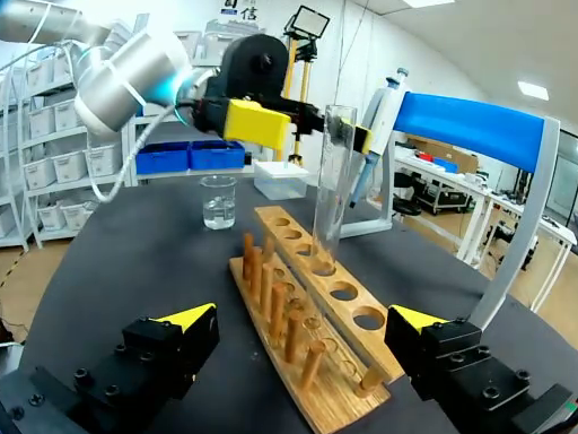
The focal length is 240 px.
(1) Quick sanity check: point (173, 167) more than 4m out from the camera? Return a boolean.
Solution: false
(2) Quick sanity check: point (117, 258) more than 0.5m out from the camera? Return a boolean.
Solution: false
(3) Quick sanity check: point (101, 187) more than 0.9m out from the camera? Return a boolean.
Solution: true
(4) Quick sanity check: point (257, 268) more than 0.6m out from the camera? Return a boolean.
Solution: false
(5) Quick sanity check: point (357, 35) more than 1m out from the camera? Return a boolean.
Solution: true
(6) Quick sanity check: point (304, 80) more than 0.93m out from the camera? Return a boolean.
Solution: true
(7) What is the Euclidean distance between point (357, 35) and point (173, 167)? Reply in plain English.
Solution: Straight line: 2.54m.
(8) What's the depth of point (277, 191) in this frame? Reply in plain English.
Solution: I'd estimate 0.57m.
